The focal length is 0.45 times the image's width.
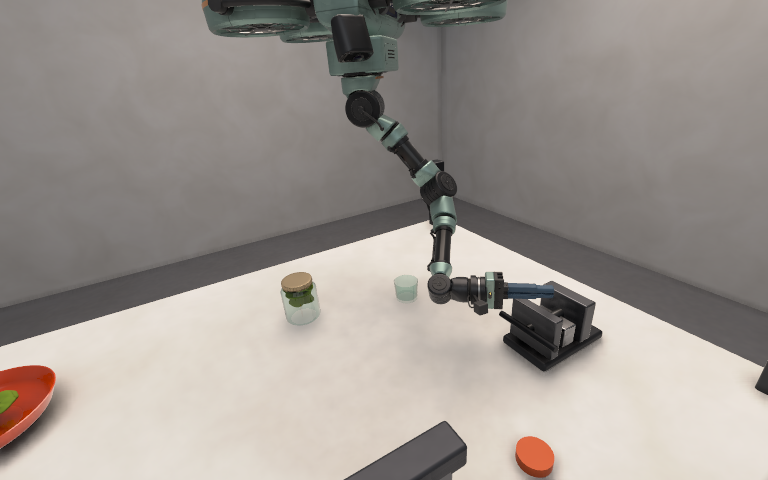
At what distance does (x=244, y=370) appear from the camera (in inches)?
35.82

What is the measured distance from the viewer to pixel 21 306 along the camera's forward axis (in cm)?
272.5

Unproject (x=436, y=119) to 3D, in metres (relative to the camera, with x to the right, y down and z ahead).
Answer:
(0.592, -1.360, 4.055)

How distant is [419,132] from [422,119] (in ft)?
0.461

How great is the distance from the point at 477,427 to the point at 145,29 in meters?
3.280

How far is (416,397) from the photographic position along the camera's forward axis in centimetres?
79.5

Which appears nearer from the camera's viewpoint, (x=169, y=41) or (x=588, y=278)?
(x=588, y=278)

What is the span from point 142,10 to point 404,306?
293.7 cm

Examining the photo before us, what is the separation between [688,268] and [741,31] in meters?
1.350

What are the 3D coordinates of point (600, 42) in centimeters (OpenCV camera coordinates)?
(146.2, -133.3, 242.6)

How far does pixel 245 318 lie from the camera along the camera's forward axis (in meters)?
1.112

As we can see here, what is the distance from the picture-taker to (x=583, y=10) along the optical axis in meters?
2.467

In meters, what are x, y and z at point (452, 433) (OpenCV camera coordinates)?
(0.093, 0.263, 0.488)

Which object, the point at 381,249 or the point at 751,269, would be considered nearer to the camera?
the point at 381,249

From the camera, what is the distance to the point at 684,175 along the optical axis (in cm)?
221.1

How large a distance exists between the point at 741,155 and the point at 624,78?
809 mm

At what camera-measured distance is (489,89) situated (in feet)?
11.054

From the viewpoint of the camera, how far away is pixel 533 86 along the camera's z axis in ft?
9.702

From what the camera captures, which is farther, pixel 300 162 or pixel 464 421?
pixel 300 162

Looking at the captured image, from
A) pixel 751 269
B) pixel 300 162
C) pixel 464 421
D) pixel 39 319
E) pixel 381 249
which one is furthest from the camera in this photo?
pixel 300 162

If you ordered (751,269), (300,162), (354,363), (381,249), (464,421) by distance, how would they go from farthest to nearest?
(300,162)
(751,269)
(381,249)
(354,363)
(464,421)

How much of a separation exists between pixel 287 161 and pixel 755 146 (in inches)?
128.25

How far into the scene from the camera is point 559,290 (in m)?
0.896
